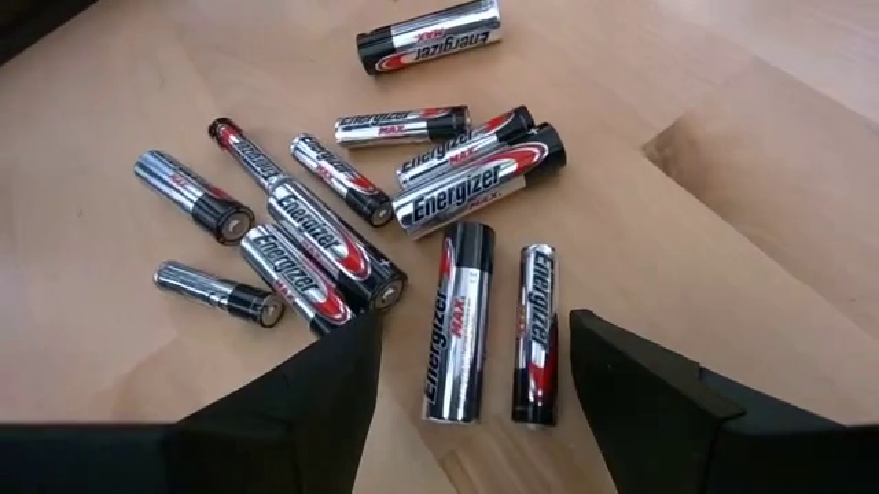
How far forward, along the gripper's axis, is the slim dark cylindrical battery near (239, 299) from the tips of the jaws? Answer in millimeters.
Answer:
18 mm
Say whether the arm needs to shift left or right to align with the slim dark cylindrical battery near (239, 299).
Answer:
left
